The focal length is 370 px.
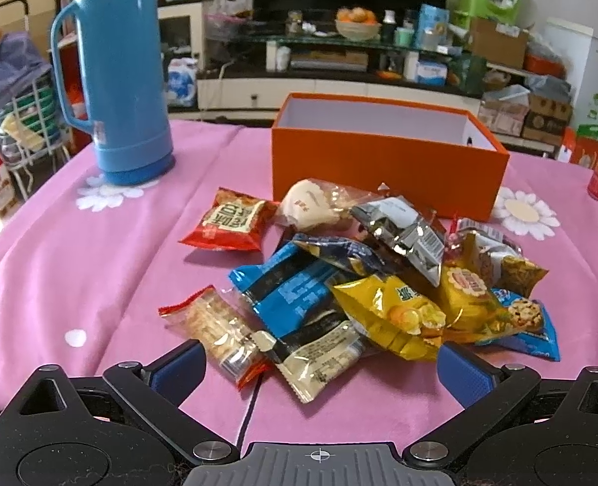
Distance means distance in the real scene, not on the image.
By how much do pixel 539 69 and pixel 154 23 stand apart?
74.86 inches

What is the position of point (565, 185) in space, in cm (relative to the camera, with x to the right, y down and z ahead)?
(50.1, -11.6, 55.9)

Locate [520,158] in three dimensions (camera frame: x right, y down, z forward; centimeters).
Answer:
(44.3, -17.7, 63.5)

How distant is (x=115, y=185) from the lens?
1.706 ft

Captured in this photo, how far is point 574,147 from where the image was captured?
1.49 meters

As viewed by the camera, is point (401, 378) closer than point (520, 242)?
Yes

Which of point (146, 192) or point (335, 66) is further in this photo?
point (335, 66)

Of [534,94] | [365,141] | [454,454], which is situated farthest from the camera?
[534,94]

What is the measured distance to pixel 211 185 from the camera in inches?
19.96

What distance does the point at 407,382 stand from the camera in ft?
0.87

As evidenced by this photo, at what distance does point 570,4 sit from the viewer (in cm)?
153.5

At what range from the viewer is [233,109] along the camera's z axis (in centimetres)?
169.8

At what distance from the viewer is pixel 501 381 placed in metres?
0.09

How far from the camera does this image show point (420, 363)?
0.28m

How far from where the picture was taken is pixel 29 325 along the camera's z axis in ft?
0.97

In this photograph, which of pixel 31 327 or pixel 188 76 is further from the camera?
pixel 188 76

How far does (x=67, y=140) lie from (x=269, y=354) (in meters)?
1.68

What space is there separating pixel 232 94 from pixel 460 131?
1370 millimetres

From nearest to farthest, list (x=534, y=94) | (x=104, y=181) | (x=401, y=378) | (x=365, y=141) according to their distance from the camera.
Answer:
(x=401, y=378) < (x=365, y=141) < (x=104, y=181) < (x=534, y=94)

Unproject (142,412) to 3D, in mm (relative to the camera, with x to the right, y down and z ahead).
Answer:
(-36, 37, 71)

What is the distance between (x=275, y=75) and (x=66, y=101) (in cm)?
132.4

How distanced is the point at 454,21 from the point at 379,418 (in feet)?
7.24

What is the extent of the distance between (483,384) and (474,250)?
0.26m
